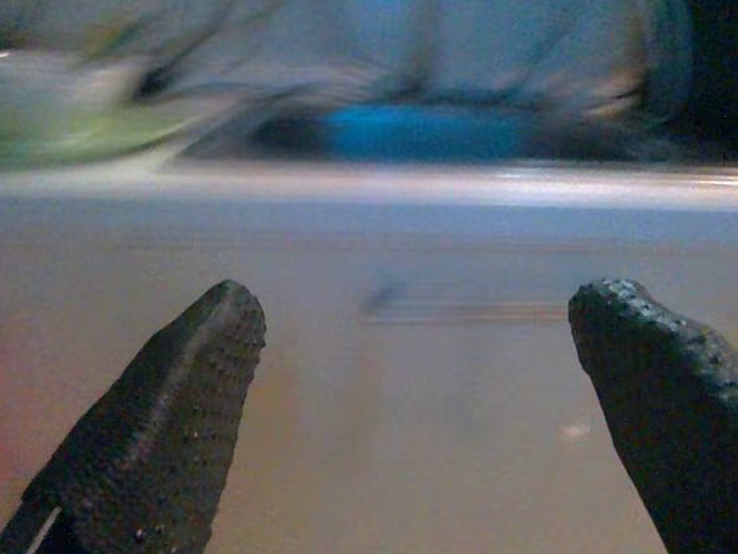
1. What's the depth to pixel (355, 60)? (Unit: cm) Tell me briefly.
Maybe 78.6 cm.
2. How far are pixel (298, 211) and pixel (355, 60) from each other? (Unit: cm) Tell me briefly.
Somewhere around 53.1 cm.
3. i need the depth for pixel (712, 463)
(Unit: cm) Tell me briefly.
That's 6.2 cm.
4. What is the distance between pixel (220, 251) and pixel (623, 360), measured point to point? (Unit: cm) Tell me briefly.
That's roughly 32.2 cm.
